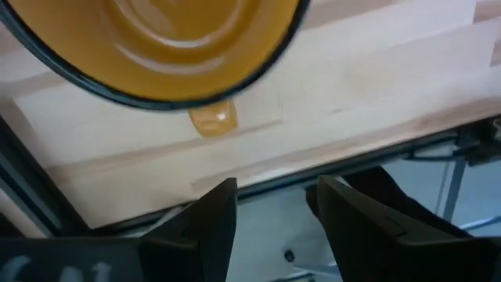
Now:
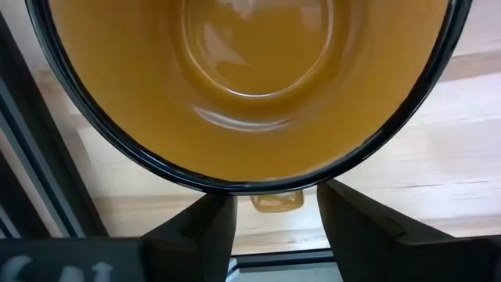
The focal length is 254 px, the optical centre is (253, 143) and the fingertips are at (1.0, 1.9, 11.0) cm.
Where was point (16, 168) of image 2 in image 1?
out of view
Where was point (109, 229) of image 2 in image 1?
[69, 197]
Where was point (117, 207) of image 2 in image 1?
[71, 174]
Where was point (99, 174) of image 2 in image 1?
[46, 142]
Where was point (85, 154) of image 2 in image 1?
[28, 124]
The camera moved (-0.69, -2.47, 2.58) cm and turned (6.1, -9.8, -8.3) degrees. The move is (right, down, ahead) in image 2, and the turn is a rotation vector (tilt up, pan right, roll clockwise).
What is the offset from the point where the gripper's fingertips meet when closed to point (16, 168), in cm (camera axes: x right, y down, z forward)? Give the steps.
Same point in image 1: out of view, so can't triangulate
Estimated depth ~ 19.8 cm
Right of the camera ~ -18.7 cm
Down from the camera ~ 1.9 cm
From the fingertips = (right, down, depth) - fingertips = (-18.7, 1.9, 19.8) - (1.0, 1.9, 11.0) = (-19.7, 0.0, 8.8) cm
Would closing now pinch that exact spot? no
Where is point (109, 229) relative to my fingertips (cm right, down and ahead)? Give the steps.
Same point in image 1: (69, 197)
Lens distortion: small
Corrected for the turn = (69, 197) rotated by (-6.1, 9.8, 8.3) degrees = (118, 197)
Disparity in y = 197 - 229 = -32 px
Pixels from centre = 197 - 143 = 54 px
Depth = (focal length * move down - pixels from centre * move ahead) / disparity = (254 * (-2.47) - 54 * 2.58) / (-32) = (-627.38 - 139.32) / (-32) = -766.7 / (-32) = 24.0 cm
Right of the camera = (x - centre x) * depth / focal length = (109 - 253) * 24.0 / 254 = -13.6 cm
Down from the camera = (y - centre y) * depth / focal length = (229 - 143) * 24.0 / 254 = 8.1 cm
From the fingertips = (right, down, depth) - fingertips = (-13.6, 8.1, 24.0) - (1.0, 1.9, 11.0) = (-14.6, 6.2, 13.0) cm
Would closing now pinch that exact spot? no
